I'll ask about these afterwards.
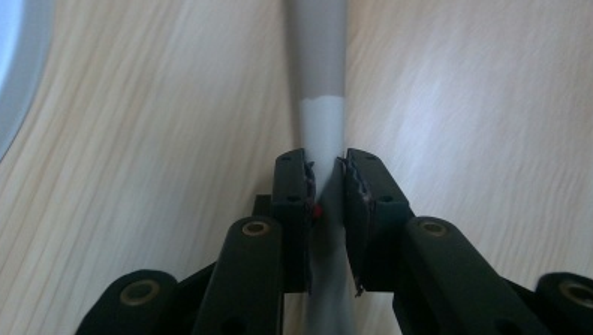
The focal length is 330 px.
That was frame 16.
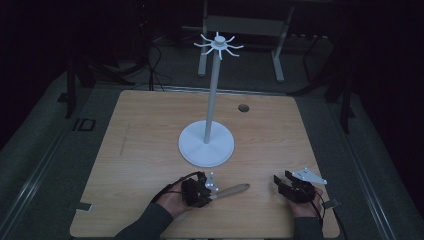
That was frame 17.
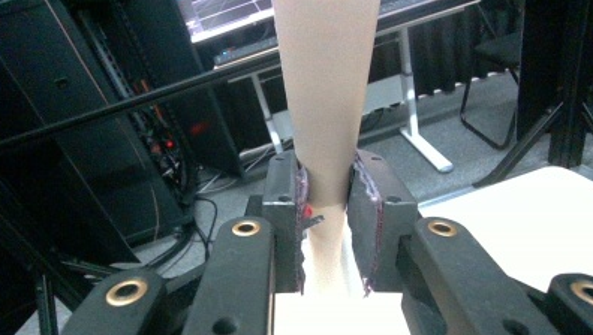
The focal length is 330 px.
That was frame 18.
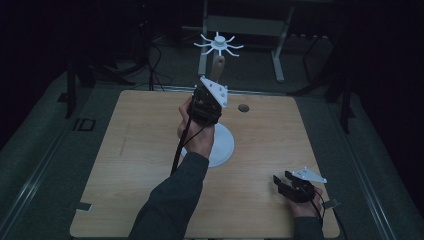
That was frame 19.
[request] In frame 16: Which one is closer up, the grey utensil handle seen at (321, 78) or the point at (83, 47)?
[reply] grey utensil handle seen at (321, 78)
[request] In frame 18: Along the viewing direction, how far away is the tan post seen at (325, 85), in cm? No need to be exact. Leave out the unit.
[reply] 7
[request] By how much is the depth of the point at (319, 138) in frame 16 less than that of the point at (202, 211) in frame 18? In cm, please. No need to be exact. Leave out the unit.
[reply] 154
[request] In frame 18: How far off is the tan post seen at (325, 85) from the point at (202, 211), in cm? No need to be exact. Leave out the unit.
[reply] 165
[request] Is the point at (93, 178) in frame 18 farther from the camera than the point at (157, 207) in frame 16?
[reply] yes
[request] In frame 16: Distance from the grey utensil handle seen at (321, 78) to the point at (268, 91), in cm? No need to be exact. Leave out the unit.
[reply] 3
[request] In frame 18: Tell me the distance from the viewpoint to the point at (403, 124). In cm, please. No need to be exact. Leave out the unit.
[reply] 193
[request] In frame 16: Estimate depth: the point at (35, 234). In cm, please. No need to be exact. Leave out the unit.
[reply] 12
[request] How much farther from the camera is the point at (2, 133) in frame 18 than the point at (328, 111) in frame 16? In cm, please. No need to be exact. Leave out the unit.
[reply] 97
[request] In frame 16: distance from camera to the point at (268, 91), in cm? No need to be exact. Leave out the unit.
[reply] 12
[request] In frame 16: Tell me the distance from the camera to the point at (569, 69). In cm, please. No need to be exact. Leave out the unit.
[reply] 12
